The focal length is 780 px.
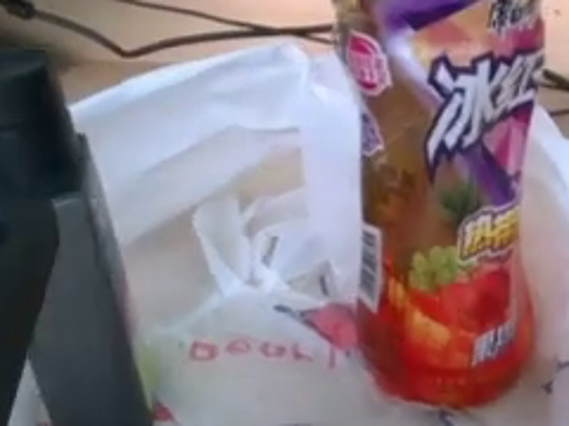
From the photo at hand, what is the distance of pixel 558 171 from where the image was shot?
0.911ft

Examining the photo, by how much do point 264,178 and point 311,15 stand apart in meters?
0.277

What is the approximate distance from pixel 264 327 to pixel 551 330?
0.120 meters

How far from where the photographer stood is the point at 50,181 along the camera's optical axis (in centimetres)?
24.1

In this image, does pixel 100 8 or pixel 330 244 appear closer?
pixel 330 244

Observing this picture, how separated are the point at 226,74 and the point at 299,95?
0.036 metres

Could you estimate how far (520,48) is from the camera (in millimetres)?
213

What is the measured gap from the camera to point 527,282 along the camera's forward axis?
0.266 m

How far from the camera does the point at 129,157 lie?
14.38 inches

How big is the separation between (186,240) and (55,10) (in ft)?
1.355

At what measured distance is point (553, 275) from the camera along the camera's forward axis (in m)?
0.263

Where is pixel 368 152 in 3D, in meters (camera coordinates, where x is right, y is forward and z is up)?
(0.026, 0.243, 0.019)

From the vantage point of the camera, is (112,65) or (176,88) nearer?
(176,88)

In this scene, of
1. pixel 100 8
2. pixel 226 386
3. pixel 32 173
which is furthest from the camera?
pixel 100 8

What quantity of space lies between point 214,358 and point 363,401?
0.229 ft

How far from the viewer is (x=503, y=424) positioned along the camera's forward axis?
0.853ft

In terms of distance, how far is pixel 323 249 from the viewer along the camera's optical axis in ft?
1.065

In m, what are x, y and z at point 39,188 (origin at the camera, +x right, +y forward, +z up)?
(-0.076, 0.241, 0.008)

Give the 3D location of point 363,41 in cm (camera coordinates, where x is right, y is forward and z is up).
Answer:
(2.3, 22.2, 4.9)

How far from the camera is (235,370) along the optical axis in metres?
0.313

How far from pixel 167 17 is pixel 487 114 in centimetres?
50.6

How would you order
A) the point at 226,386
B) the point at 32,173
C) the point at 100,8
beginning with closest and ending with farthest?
1. the point at 32,173
2. the point at 226,386
3. the point at 100,8

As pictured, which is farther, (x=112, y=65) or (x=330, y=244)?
(x=112, y=65)
